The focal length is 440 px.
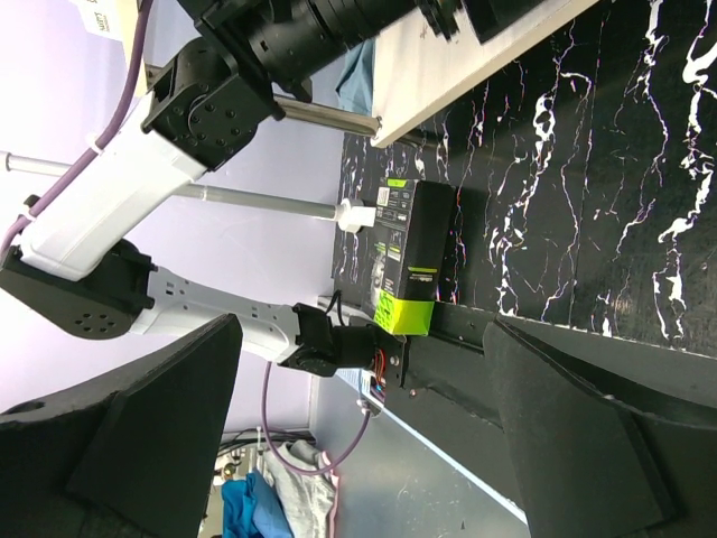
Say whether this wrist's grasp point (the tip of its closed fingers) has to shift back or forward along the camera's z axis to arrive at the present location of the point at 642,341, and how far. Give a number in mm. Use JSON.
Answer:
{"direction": "forward", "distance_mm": 144}

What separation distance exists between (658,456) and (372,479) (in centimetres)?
64.3

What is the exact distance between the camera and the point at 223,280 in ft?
2.835

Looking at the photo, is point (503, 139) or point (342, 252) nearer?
point (503, 139)

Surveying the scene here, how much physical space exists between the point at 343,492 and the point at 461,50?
2.232ft

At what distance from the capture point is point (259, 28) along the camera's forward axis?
0.900 ft

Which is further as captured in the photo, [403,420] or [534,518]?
[403,420]

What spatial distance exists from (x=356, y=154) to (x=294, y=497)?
65.1 cm

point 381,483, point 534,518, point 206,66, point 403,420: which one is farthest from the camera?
point 381,483

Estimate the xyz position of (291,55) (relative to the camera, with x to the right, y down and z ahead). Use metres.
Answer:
(-0.046, -0.140, 0.280)

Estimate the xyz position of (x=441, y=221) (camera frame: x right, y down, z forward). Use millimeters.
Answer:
(91, -60, 507)

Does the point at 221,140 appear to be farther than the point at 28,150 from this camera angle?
No

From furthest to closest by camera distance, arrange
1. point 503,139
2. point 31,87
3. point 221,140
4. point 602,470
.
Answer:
point 31,87 > point 503,139 > point 221,140 > point 602,470

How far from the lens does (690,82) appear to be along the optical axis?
277 mm

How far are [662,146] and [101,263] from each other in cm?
47.5

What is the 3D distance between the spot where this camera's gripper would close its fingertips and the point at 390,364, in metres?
0.470

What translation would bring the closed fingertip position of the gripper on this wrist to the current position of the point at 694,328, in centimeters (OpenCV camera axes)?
(20.4, 1.4, 11.6)

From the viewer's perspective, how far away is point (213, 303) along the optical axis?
49.8 centimetres

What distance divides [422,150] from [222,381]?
51.0 centimetres

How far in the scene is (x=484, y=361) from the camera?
1.440 ft

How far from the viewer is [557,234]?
0.368 metres

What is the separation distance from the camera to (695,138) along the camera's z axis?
0.272m

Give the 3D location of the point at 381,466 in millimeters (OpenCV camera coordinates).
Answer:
(26, 273, 618)

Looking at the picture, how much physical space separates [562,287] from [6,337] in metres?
0.858

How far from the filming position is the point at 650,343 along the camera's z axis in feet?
0.947

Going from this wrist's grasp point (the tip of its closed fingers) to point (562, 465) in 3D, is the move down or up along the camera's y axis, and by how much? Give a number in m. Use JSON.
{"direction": "down", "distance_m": 0.021}

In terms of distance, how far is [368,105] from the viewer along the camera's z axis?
2.370 ft
